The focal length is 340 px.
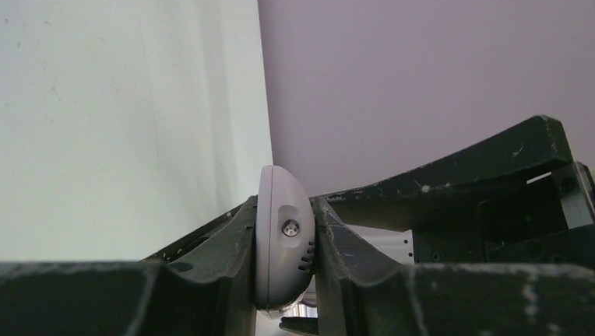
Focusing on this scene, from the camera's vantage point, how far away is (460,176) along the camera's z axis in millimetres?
150

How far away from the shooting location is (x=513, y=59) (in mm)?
702

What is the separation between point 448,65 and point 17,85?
0.749 metres

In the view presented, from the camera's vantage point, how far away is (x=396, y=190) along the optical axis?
0.531 feet

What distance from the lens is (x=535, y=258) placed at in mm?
135

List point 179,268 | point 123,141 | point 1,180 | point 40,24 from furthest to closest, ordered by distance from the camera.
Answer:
point 123,141 > point 40,24 > point 1,180 > point 179,268

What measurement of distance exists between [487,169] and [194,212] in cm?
42.4

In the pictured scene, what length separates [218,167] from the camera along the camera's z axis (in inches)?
22.31

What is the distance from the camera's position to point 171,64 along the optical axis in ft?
1.490

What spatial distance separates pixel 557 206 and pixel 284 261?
4.56 inches

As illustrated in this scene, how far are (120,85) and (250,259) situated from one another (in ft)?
1.112

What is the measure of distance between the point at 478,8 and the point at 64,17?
750 mm

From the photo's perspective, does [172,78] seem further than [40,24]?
Yes

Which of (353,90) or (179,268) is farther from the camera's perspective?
(353,90)

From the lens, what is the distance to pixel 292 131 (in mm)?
851

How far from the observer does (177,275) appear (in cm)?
4.1

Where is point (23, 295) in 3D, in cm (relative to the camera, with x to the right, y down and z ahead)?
(-2.7, 1.2, 3.2)

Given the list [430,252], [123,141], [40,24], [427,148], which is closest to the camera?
[430,252]

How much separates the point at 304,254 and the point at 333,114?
2.408ft

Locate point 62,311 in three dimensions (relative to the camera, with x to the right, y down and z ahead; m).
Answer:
(-0.022, 0.014, 0.031)

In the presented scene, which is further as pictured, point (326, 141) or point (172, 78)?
point (326, 141)

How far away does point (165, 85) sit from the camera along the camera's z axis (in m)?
0.440

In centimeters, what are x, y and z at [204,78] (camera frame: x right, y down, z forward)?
(-15.0, -14.4, 53.5)
